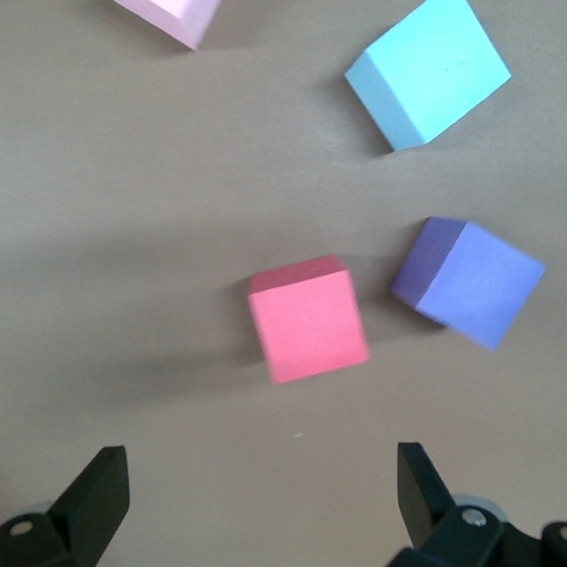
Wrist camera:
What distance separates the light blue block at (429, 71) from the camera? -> 24.6 cm
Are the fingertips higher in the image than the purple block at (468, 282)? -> No
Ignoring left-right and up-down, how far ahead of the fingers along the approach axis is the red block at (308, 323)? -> 11.5 cm
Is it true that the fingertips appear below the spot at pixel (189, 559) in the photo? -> No
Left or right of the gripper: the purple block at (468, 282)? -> Right
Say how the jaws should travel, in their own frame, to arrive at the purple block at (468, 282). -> Right: 11.7 cm, up: 4.8 cm, forward: 11.5 cm
